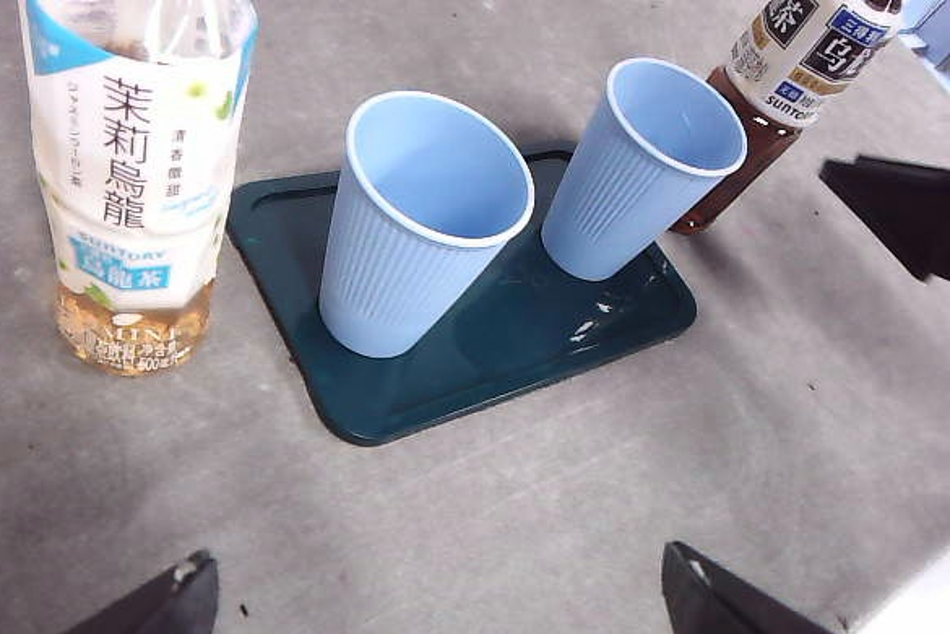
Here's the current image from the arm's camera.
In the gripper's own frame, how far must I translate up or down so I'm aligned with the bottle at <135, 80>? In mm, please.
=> 79 up
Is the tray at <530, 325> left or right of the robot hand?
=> right
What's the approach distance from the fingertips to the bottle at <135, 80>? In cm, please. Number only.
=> 11.3
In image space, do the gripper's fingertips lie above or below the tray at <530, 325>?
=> Below.
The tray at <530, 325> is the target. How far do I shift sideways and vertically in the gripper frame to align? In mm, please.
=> 50 right / 44 down
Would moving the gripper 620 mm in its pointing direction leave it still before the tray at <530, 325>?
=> No.
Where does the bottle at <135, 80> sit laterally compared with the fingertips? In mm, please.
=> 84 left
